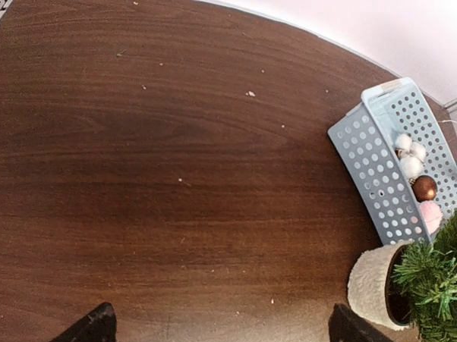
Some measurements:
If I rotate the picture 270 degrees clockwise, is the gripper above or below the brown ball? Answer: below
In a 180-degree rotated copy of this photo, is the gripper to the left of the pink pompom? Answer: no
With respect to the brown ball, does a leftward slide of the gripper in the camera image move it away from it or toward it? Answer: away from it
